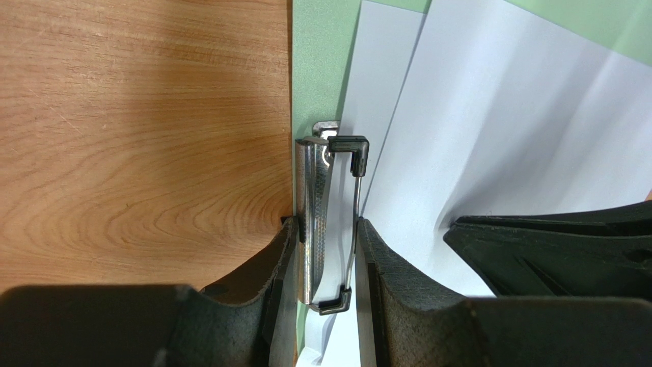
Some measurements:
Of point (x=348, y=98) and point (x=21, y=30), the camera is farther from point (x=348, y=98).
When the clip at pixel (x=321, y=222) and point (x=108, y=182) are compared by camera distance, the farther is the clip at pixel (x=321, y=222).
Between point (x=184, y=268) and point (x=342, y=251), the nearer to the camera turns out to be point (x=184, y=268).
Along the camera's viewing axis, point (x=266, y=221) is 14.7 centimeters out.
